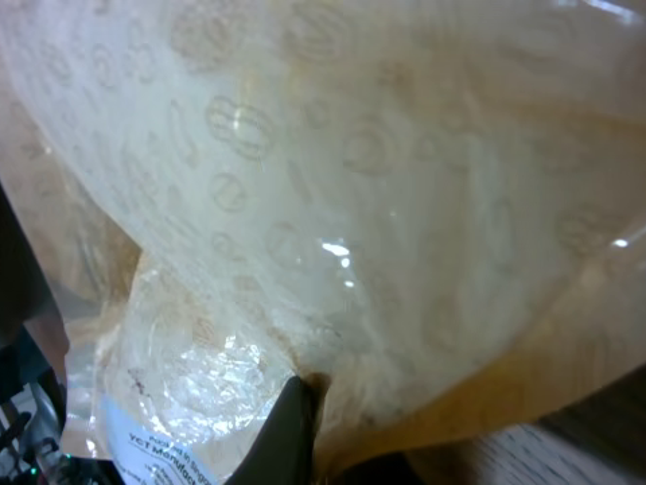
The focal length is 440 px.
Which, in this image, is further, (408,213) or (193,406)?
(193,406)

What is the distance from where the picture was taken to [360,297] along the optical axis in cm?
7.5

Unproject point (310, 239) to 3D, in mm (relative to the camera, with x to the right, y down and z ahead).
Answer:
(-2, -1, 77)

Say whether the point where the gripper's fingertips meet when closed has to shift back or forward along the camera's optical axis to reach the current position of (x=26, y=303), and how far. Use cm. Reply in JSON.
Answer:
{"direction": "forward", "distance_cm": 25.8}

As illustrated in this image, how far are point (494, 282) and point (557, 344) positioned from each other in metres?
0.012

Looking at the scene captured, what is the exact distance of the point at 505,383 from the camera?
67 millimetres

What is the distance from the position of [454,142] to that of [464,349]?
32 millimetres

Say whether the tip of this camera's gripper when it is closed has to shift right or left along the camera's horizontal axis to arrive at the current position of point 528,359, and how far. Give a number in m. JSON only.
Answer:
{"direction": "right", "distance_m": 0.027}

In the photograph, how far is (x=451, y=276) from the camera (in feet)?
0.217

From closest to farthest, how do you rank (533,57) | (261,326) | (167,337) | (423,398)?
(533,57) → (423,398) → (261,326) → (167,337)

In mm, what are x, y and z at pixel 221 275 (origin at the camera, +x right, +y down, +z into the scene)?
(-22, 7, 97)

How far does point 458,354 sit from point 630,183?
34 millimetres

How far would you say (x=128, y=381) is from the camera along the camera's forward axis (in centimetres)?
12.7

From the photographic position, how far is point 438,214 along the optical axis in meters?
0.064

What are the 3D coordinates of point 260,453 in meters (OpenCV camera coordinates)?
(-0.009, 0.031, 0.063)

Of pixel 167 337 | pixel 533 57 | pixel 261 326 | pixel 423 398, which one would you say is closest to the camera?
pixel 533 57

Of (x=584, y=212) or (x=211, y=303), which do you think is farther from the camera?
(x=211, y=303)

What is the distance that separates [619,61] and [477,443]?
7.9 cm

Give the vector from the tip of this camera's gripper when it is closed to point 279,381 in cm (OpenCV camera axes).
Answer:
(-1.3, -0.4, 0.2)

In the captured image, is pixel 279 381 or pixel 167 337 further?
pixel 167 337

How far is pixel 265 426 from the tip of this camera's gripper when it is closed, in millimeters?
27

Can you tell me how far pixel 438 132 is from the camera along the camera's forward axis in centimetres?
6.0

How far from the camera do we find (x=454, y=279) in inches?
2.60

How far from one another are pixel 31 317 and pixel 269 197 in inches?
14.81

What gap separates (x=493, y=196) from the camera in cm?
5.9

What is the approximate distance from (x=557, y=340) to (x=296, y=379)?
5.1 cm

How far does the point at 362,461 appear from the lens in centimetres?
6.3
